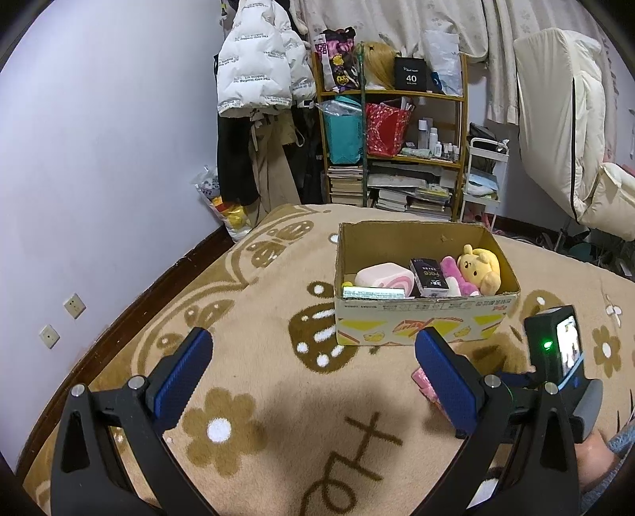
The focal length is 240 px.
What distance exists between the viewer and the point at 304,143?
3.934ft

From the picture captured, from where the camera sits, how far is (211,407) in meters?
0.26

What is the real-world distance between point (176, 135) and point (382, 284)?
1.19 meters

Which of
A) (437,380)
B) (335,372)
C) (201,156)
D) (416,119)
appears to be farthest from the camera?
(201,156)

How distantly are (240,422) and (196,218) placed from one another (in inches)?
46.71

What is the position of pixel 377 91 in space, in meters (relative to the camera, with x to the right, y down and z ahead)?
(0.282, -0.747, 0.875)

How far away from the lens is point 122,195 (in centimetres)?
80.5

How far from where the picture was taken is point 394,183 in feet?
3.69

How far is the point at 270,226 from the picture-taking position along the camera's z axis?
2.085 feet

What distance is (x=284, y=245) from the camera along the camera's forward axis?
1.797ft

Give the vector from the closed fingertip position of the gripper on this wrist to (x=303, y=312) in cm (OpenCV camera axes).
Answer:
(-1.7, 4.8, 24.3)

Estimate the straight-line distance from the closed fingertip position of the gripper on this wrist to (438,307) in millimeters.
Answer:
184

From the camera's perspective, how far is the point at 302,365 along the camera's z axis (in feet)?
1.01

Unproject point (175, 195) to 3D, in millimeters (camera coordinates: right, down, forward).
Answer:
(-693, -320, 1053)

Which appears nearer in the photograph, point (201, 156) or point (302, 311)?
point (302, 311)

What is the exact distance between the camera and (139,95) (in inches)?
27.48

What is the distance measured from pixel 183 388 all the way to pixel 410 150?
1.22m

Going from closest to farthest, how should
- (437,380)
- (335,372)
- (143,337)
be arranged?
1. (437,380)
2. (335,372)
3. (143,337)

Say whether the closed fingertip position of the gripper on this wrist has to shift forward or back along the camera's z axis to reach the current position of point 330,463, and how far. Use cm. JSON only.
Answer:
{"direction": "forward", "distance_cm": 7.0}

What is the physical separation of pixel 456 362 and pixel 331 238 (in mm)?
463

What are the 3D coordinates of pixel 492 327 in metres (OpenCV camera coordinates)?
(0.255, 0.098, 0.271)

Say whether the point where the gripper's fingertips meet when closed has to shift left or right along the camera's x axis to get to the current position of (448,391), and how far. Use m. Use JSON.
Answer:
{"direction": "right", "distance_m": 0.050}

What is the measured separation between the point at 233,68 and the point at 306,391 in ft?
3.31

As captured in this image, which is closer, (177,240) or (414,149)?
(414,149)

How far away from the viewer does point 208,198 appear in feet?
3.71

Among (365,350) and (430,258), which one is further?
(430,258)

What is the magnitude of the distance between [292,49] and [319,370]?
1.13 meters
